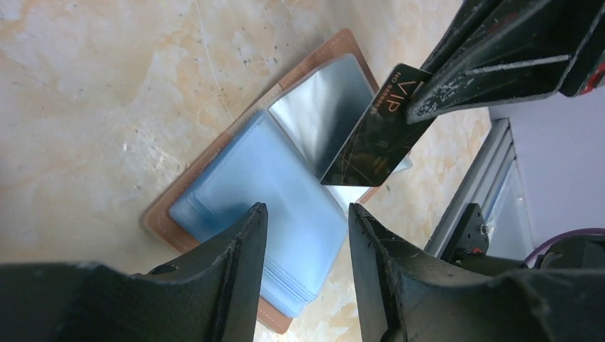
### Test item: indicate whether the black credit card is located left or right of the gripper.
Right

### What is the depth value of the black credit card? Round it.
18cm

